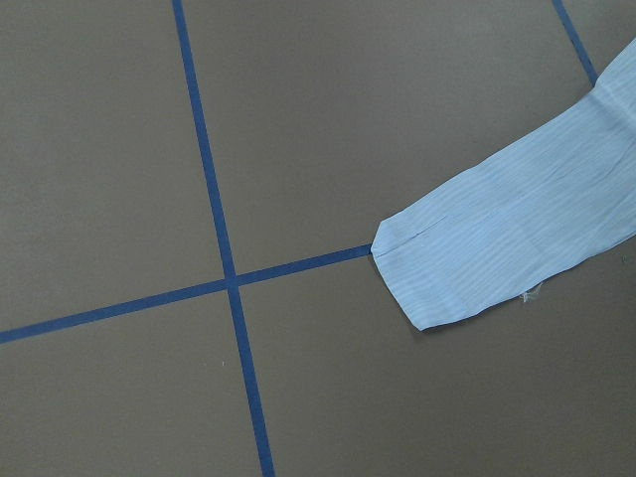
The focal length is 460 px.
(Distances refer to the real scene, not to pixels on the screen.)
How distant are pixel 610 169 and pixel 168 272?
0.429m

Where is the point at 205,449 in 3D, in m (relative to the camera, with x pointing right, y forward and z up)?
(-0.093, 0.377, -0.170)

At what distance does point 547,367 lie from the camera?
39.6 cm

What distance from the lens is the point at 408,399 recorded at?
38.8 cm

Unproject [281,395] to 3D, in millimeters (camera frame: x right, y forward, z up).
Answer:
(-31, 390, -130)

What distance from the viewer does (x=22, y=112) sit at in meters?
0.461

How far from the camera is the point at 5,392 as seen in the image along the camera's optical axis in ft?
1.277

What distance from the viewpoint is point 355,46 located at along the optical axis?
483 millimetres

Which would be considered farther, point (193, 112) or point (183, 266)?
point (193, 112)

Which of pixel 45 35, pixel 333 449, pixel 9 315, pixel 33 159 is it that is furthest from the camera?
pixel 45 35

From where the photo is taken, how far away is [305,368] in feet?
1.297

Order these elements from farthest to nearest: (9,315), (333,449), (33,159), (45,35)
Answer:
1. (45,35)
2. (33,159)
3. (9,315)
4. (333,449)

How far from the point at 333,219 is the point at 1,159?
0.328 meters

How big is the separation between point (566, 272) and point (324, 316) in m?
0.223

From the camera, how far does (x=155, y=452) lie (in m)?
0.377

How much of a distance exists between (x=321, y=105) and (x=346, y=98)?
0.026 meters

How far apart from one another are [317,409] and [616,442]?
0.249 m

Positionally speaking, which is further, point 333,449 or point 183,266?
point 183,266

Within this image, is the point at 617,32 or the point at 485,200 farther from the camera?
the point at 617,32

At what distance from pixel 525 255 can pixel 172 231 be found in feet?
1.060

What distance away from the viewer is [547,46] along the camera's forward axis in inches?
19.03

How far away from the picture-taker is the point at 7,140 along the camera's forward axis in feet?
1.485

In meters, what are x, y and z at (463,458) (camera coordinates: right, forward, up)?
(0.118, 0.376, -0.177)
